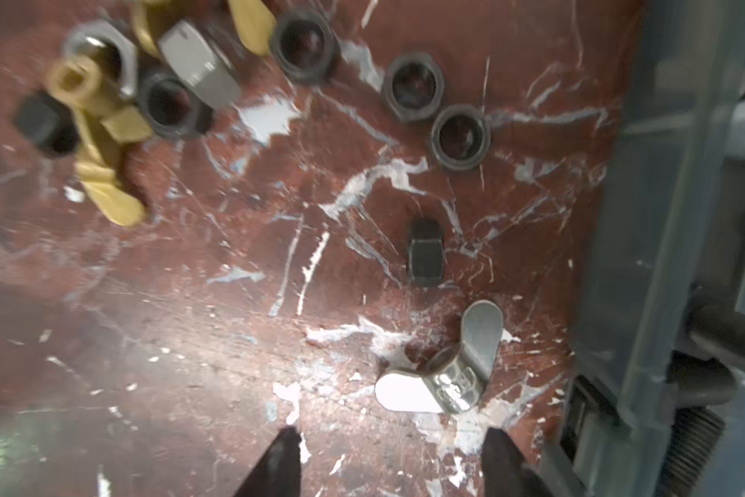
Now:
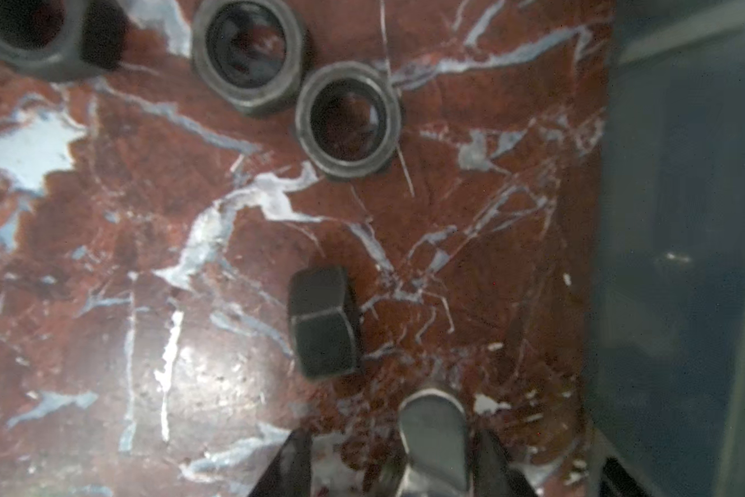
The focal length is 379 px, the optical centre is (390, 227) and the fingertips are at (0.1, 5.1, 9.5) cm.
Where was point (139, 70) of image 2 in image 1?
[340, 86]
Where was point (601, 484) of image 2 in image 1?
[572, 394]
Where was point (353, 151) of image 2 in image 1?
[455, 155]
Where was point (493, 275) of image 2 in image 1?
[523, 251]
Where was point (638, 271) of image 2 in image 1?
[617, 267]
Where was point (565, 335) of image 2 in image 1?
[563, 300]
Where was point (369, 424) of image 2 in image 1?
[427, 332]
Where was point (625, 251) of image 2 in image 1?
[610, 253]
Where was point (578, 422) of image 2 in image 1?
[563, 361]
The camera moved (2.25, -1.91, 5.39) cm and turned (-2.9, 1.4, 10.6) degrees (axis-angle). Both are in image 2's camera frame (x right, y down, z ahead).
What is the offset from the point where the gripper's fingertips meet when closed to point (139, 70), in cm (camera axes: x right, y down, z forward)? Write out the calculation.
Match in image 1: (340, 86)
Lens distortion: small
Corrected for the turn = (340, 86) rotated by (2.9, -1.4, -10.6) degrees = (302, 76)
Shift in x = 302 - 139 = 163 px
Pixels from centre = 302 - 390 = -88 px
Depth = (focal length · move right - pixels from centre · move ahead) / shift = (379 · 2.25 - (-88) · 5.39) / 163 = (852.75 - (-474.32)) / 163 = 1327.07 / 163 = 8.1 cm
Right of the camera ≈ -5.4 cm
Down from the camera ≈ -3.2 cm
From the fingertips = (right, down, depth) - fingertips = (-5.4, -3.2, 8.1) - (0.1, 5.1, 9.5) = (-5.5, -8.3, -1.4) cm
Would the fingertips close on that exact spot? no
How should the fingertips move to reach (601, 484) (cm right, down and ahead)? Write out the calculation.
Match in image 1: (572, 394)
Lens distortion: small
Corrected for the turn = (572, 394) rotated by (2.9, -1.4, -10.6) degrees = (583, 336)
Shift in y = 336 - 484 = -148 px
Pixels from centre = 336 - 227 = 109 px
Depth = (focal length · move down - pixels from centre · move ahead) / shift = (379 · (-1.91) - 109 · 5.39) / (-148) = (-723.89 - 587.51) / (-148) = -1311.4 / (-148) = 8.9 cm
Right of the camera ≈ 4.9 cm
Down from the camera ≈ 5.6 cm
From the fingertips = (right, down, depth) - fingertips = (4.9, 5.6, 8.9) - (0.1, 5.1, 9.5) = (4.8, 0.5, -0.6) cm
Would the fingertips close on that exact spot? maybe
